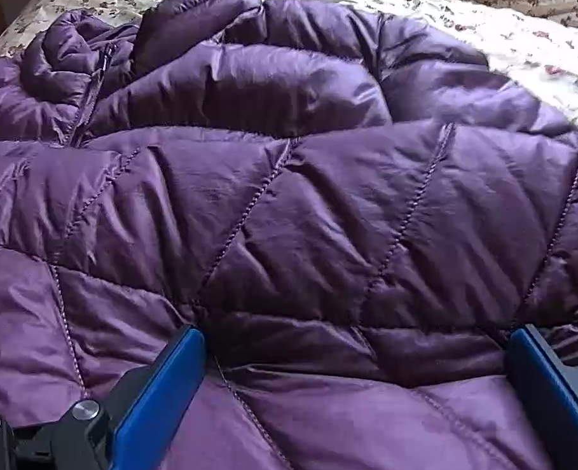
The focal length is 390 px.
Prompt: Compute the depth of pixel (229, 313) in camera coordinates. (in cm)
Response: 11.4 cm

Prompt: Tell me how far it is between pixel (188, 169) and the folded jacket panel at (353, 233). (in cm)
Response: 6.2 cm

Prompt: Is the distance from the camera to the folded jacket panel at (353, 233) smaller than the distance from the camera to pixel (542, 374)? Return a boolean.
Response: False

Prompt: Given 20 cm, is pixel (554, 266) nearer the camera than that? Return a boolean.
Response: True

